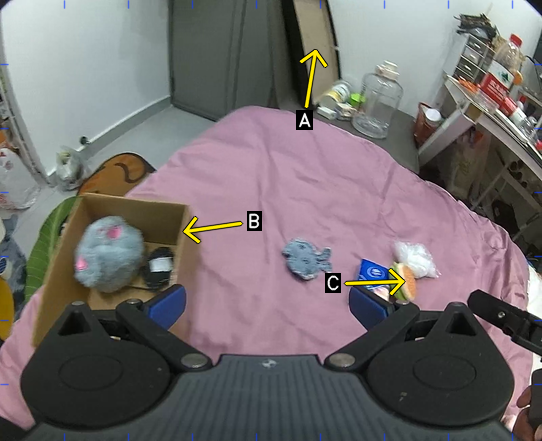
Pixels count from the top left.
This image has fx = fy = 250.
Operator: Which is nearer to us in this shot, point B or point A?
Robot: point B
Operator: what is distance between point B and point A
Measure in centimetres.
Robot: 74.9
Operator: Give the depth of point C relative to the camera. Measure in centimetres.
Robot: 29.7
